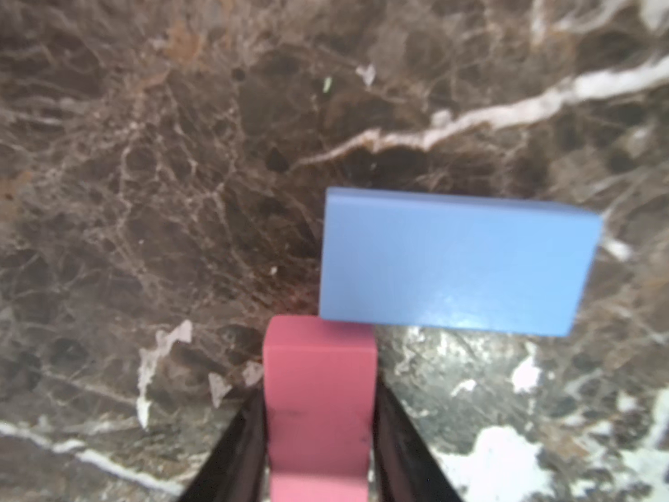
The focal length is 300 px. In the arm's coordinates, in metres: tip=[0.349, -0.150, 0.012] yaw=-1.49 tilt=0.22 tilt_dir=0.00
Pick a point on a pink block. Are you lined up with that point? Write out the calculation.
Pink block: pixel (319, 354)
Where the gripper would land: (320, 404)
Error right in the picture ≈ -0.001 m
Error up in the picture ≈ 0.026 m
Picture right, in the arm's axes = (cos(yaw), sin(yaw)) = (cos(-1.49), sin(-1.49)) = (0.081, -0.997)
Picture up, in the arm's axes = (-sin(yaw), cos(yaw)) = (0.997, 0.081)
Move = error right × picture right + error up × picture up = -0.001 × (0.081, -0.997) + 0.026 × (0.997, 0.081) = (0.026, 0.003) m
Target = tip + move = (0.349, -0.150) + (0.026, 0.003) = (0.375, -0.147) m
Length of the move = √(0.026² + 0.003²) = 0.026 m
Lined up (within 0.02 m)? 0.026 ≥ 0.02, so no
